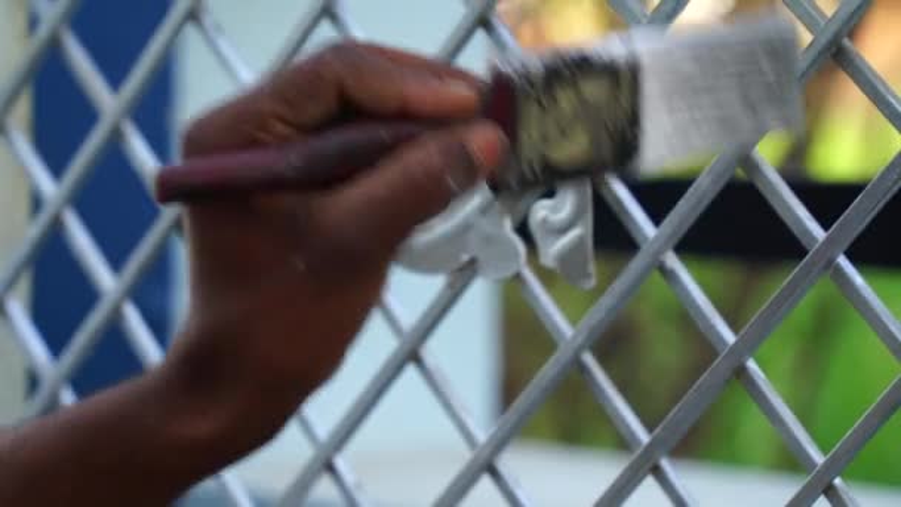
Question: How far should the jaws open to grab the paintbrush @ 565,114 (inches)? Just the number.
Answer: 1.7

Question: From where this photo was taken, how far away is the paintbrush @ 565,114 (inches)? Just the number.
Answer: 28.2

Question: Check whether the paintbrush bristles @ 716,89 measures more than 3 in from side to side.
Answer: no

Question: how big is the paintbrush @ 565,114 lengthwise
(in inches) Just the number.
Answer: 8.7

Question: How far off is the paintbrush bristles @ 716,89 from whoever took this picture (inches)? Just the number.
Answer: 29.4

